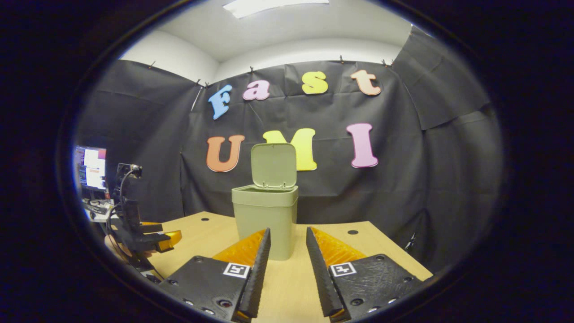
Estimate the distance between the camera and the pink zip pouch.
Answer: No pink zip pouch in view, so I can't say.
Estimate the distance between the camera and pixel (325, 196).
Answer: 79.8 centimetres, roughly.
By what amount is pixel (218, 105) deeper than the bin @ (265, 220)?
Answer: Estimated 63.5 centimetres.
